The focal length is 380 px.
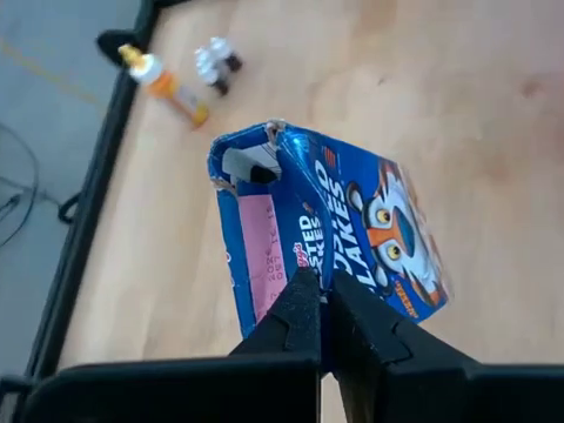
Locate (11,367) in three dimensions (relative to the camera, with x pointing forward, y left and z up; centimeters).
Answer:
(157.4, 112.3, -64.6)

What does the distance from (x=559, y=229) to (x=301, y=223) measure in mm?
259

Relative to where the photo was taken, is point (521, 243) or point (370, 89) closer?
point (521, 243)

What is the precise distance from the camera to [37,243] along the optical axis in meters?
1.777

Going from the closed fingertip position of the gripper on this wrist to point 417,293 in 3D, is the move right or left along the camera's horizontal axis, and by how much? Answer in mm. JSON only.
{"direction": "right", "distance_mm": 39}

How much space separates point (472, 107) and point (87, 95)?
215.0 centimetres

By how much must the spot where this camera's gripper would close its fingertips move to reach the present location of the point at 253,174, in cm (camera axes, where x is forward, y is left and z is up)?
(1.1, 2.1, 3.2)

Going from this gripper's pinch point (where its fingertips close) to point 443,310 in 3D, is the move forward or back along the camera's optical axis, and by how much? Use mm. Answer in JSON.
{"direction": "forward", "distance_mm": 178}

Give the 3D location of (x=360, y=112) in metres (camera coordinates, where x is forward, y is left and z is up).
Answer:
(0.378, -0.078, 0.099)

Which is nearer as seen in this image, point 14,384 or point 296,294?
point 296,294

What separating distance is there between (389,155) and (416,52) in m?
0.116

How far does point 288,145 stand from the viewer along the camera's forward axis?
0.365 ft

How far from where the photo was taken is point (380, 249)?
13.1 cm

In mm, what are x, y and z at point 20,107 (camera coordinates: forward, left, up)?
(2251, 1538, 612)

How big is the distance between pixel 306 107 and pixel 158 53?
0.867ft

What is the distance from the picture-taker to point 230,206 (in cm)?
11.8

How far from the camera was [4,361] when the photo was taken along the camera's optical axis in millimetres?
1600

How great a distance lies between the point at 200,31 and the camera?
0.520 metres

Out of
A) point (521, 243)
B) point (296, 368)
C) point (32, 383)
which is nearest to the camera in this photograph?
point (296, 368)

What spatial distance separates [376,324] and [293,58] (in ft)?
1.366

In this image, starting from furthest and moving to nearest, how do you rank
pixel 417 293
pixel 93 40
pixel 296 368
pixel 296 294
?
pixel 93 40 > pixel 417 293 > pixel 296 294 > pixel 296 368

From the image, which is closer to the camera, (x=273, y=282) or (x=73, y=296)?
(x=273, y=282)

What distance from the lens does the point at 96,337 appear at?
405mm

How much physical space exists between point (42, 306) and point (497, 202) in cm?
182.7

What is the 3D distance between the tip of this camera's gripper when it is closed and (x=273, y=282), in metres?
0.015

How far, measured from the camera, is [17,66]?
244.6 cm

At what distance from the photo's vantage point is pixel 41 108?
215.9 centimetres
